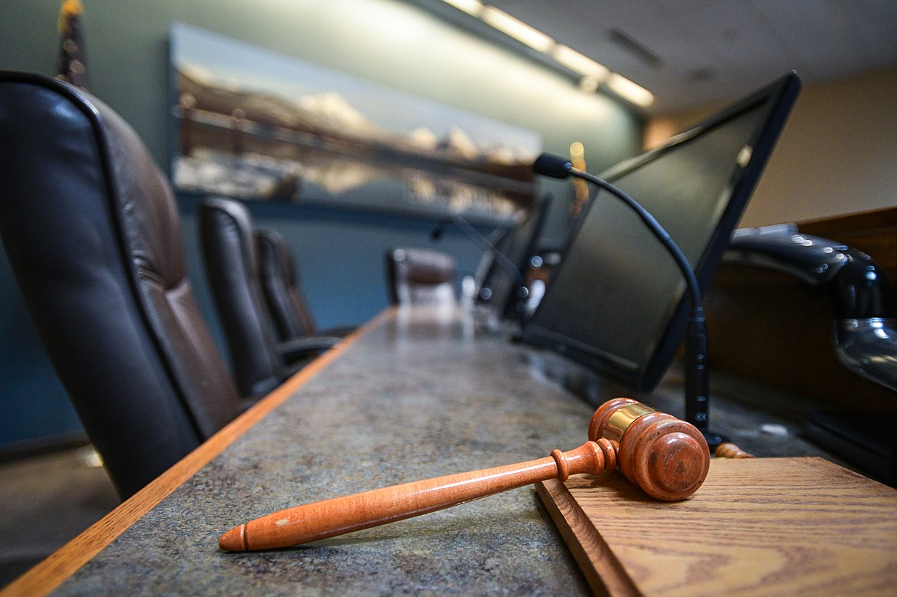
how much farther the black leather chair at column 246, row 301 is than the point at column 13, row 132 = 83.1 cm.
nearer to lens (the point at column 1, row 391 / the gooseneck microphone at column 694, row 293) = The gooseneck microphone at column 694, row 293.
dist the gavel handle at column 409, row 498 to the gooseneck microphone at column 694, row 293 = 29.7 cm.
the gavel depth from viewpoint = 32.6 cm.
the black computer monitor at column 632, row 266 observed depth = 61.5 cm.
the gavel handle range from camera = 28.9 cm.
camera range to the point at column 245, row 339 = 129.4 cm.
depth reading for the point at column 881, row 109 = 53.4 cm.
